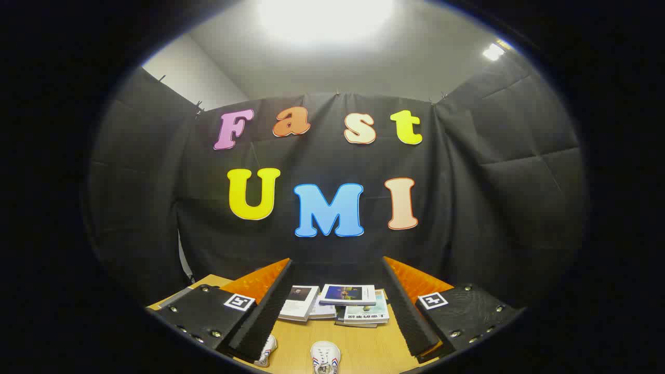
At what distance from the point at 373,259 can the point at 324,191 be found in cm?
50.5

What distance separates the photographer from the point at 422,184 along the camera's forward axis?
94.1cm

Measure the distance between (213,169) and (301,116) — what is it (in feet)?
2.245

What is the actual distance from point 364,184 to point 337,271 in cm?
57.0

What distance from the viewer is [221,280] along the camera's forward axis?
28.06 inches

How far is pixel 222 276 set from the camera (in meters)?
0.785

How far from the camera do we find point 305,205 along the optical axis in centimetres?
86.9

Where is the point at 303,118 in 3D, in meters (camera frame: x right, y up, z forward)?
(-0.206, 0.534, 0.947)

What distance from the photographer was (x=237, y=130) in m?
0.921

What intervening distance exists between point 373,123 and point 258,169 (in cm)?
77.1

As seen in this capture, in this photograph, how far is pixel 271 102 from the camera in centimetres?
96.3

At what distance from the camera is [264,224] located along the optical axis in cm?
85.3

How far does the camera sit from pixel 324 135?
0.943 meters

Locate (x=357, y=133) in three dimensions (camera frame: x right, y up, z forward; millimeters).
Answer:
(123, 421, 967)

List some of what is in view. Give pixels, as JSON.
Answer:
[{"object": "black cloth wall", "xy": [467, 208]}, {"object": "light wooden table", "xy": [363, 348]}]
